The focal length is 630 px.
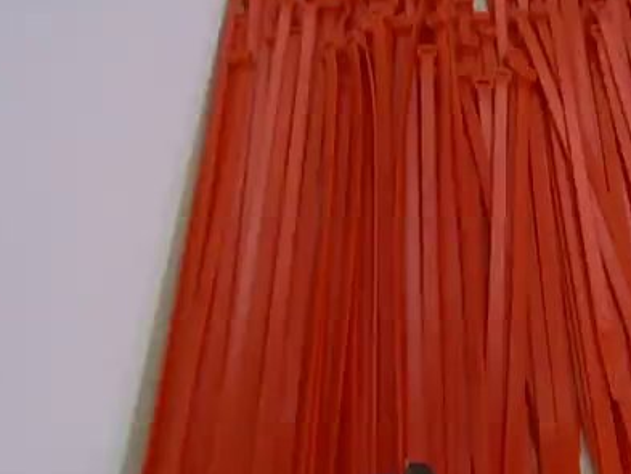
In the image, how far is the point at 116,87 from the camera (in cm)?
31.9

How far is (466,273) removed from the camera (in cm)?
22.5

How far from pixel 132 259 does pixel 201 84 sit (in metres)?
0.104

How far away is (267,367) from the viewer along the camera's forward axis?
0.209m

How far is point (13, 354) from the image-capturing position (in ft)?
0.749

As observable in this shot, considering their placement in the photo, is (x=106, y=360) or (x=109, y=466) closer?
(x=109, y=466)

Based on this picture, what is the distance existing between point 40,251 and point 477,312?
0.169 metres

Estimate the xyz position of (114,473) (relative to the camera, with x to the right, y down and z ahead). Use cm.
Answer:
(-6.0, 7.1, 19.4)

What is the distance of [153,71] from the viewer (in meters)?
0.326

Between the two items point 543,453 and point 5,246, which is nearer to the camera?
point 543,453

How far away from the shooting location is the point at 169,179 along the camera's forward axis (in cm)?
27.5

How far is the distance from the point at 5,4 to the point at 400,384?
315 millimetres

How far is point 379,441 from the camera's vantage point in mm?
190

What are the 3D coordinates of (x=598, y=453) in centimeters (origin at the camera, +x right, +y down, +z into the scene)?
(8.7, 6.7, 18.0)

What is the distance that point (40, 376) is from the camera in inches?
8.72

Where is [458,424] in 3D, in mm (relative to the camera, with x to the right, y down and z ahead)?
(45, 59, 190)

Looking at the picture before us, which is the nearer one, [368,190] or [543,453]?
[543,453]

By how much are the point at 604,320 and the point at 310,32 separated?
19.7 cm

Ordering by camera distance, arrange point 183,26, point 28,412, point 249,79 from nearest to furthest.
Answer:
point 28,412, point 249,79, point 183,26

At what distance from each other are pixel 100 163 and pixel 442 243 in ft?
0.500

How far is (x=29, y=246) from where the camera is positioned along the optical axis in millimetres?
259

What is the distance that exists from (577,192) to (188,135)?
0.556 ft

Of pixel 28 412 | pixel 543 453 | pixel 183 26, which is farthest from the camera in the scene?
pixel 183 26
